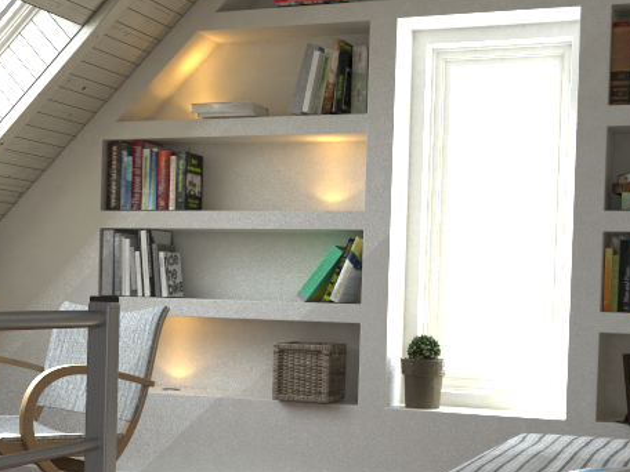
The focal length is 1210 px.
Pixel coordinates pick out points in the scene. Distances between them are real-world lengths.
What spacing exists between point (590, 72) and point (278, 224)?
1155 mm

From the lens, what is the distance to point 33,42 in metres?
4.11

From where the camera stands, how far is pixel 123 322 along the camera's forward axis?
350 centimetres

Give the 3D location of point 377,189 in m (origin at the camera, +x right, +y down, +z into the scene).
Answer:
(0.21, -0.15, 4.19)

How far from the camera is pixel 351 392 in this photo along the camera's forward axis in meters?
4.40

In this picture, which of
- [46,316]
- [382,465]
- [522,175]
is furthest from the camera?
[522,175]

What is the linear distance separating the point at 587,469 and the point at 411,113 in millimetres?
2002

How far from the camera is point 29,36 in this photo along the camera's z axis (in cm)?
412

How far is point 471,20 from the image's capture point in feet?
13.8

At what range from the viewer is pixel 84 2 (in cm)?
396

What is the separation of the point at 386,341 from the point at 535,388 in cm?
56

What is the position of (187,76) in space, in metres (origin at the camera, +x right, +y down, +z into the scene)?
(-0.49, -0.61, 4.67)

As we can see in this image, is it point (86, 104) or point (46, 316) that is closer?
point (46, 316)

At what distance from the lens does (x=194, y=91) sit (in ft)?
15.3

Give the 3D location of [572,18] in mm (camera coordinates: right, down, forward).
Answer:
(850, -717, 4170)

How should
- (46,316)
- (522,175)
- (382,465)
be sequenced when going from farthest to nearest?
(522,175) > (382,465) > (46,316)

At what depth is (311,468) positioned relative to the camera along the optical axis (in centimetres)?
421

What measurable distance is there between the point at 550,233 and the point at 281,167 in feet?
3.28

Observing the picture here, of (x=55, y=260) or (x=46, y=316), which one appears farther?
(x=55, y=260)

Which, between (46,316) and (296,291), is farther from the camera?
(296,291)

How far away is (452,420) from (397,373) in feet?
1.00

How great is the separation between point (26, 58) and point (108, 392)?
8.95 feet

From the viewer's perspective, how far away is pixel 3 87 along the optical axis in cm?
415
